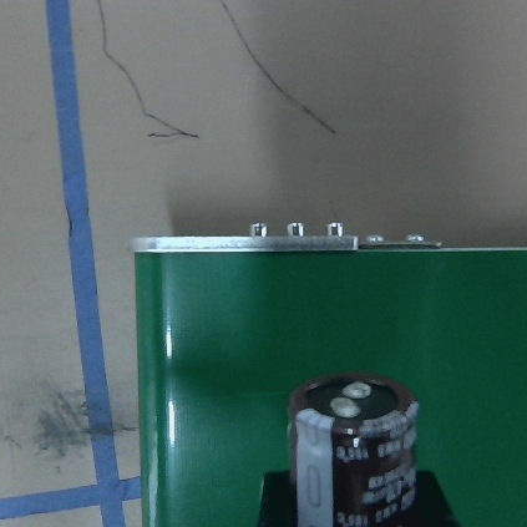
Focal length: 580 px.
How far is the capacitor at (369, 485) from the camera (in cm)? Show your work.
True span ≈ 3.0 cm
Opposite edges: (290, 485), (416, 485)
Span in the image = 416 − 290 = 126 px
Distance = focal length × true span ÷ span in the image = 580 × 3.0 ÷ 126 = 13.8 cm
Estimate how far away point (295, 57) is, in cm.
27.5
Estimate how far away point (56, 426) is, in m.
0.270
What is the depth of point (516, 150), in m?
0.295
